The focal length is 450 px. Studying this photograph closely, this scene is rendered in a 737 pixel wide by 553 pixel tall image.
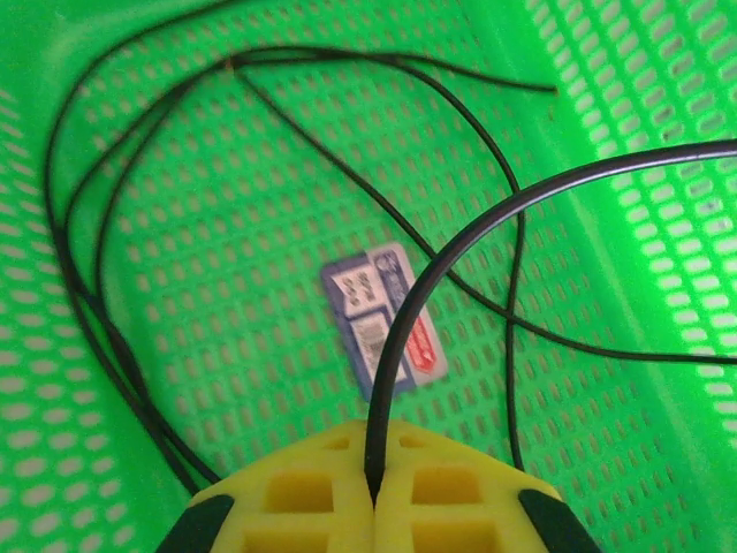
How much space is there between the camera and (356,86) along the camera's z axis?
19.0 cm

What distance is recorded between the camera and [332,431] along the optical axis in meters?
0.09

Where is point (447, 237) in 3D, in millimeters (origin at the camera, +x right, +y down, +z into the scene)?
(32, -15, 183)

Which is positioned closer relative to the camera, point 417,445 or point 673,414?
point 417,445

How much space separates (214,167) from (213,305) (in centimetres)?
5.4

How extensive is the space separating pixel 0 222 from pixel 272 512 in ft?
0.42

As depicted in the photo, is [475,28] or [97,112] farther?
[475,28]

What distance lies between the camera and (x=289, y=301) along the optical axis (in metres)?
0.17

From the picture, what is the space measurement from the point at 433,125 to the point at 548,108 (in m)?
0.05

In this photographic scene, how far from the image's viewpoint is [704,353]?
17.0 cm

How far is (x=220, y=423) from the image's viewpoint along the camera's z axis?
15.9 centimetres

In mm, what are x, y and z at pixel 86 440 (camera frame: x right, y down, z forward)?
(-84, 49, 133)

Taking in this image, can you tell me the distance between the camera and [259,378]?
0.16 meters

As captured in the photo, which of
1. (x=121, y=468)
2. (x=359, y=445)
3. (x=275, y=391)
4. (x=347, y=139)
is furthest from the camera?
(x=347, y=139)

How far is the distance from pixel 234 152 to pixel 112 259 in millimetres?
60

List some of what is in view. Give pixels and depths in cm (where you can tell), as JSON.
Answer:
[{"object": "small printed label", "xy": [357, 301], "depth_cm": 17.2}, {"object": "black cable", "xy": [379, 404]}]

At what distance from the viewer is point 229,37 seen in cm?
18.5

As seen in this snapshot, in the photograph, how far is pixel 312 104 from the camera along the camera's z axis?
186 millimetres
